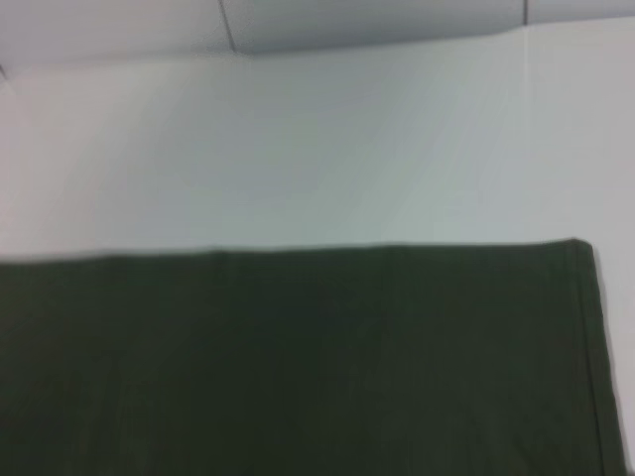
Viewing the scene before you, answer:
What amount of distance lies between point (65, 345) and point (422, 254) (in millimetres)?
291

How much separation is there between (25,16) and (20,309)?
56.4 centimetres

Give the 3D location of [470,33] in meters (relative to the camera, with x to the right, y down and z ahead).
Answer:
(0.201, -0.282, 0.826)

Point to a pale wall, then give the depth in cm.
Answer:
[377,21], 84.4 cm

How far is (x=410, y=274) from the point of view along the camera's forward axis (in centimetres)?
45.7

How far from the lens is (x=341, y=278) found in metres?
0.471

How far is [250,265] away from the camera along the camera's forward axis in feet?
1.670

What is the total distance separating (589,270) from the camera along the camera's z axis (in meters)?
0.423

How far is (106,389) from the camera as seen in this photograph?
43.3cm

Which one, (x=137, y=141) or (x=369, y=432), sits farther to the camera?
(x=137, y=141)

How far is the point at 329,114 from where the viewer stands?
71.0cm

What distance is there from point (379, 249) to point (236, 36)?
53.4 centimetres

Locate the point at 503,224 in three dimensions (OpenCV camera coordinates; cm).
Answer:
(14.4, -1.2, 48.3)

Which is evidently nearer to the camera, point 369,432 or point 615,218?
point 369,432

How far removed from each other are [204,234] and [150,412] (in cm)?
19.6

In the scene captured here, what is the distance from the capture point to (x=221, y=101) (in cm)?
80.3

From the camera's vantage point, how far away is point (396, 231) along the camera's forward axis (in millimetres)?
504

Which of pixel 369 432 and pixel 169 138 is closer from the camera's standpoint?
pixel 369 432
